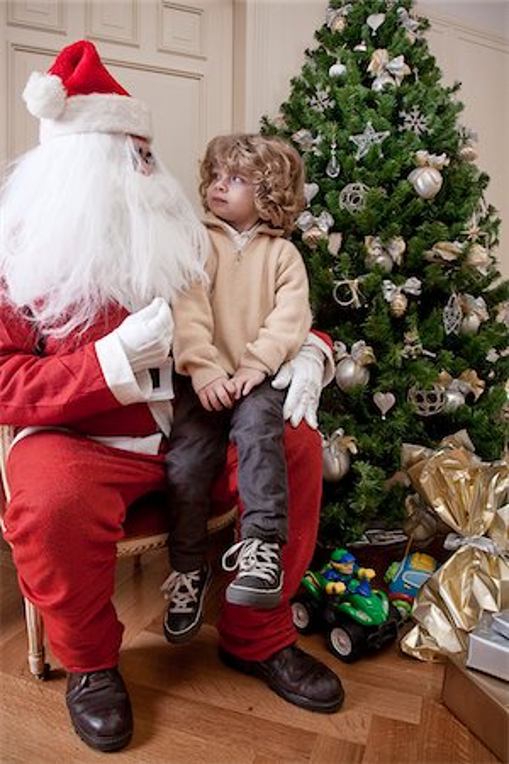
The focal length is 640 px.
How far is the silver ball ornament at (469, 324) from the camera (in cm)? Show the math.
Endpoints: (470, 312), (470, 334)
True size ≈ 5.8 cm
Size in the image = 334 − 312 = 22 px
Depth = focal length × true size ÷ size in the image = 640 × 5.8 ÷ 22 = 168.7 cm
